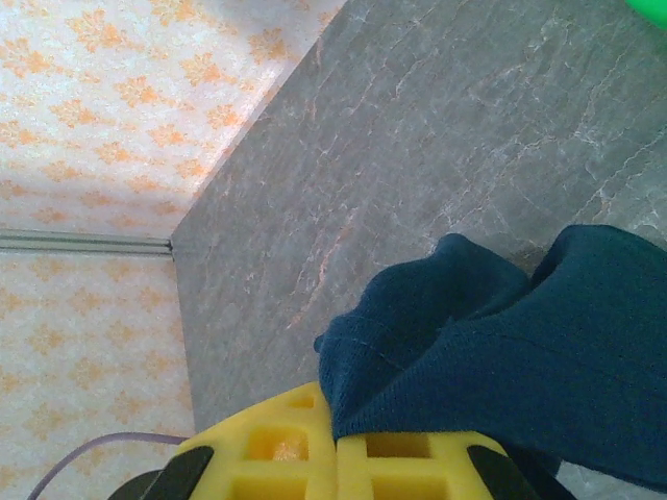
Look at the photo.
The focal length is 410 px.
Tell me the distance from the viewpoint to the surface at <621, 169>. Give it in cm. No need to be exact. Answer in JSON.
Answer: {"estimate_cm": 25}
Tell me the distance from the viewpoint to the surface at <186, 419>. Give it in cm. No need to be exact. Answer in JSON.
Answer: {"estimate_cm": 82}
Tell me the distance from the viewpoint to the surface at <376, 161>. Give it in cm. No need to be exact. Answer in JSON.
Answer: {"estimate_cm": 42}
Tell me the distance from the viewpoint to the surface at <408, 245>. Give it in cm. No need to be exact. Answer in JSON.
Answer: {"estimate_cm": 38}
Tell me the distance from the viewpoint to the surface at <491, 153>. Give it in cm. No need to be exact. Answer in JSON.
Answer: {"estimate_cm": 32}
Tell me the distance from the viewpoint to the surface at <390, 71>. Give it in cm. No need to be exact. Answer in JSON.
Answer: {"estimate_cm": 41}
